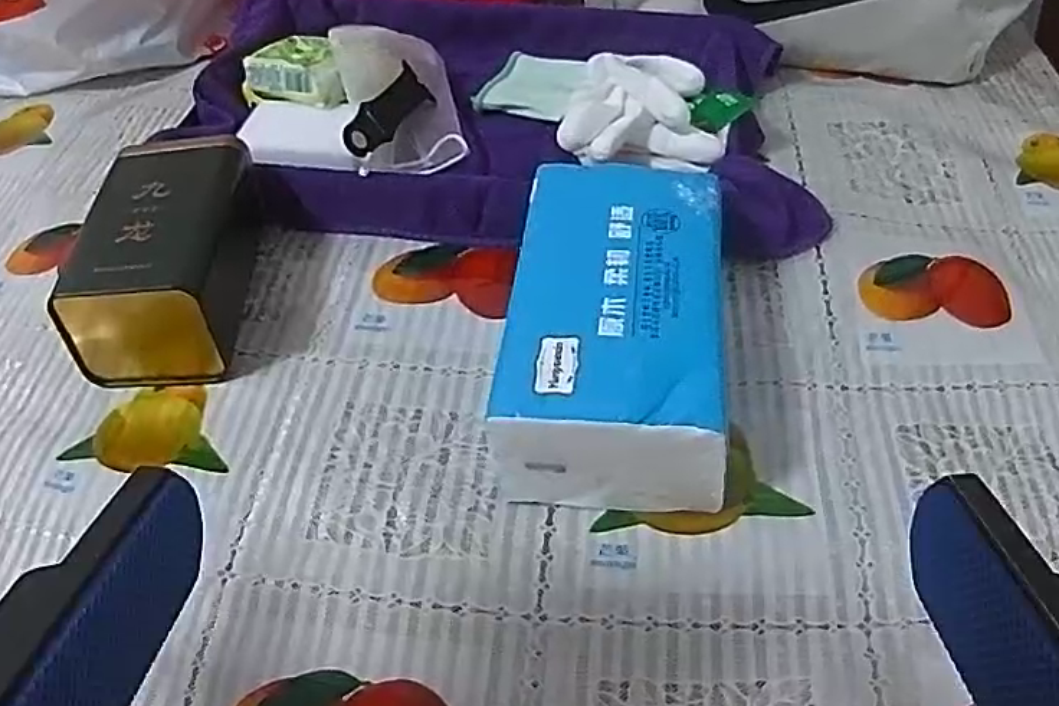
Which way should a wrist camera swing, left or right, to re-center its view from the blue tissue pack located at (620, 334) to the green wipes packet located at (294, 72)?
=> left
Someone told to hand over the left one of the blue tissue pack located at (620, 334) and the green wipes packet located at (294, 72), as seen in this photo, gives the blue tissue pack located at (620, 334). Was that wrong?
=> yes
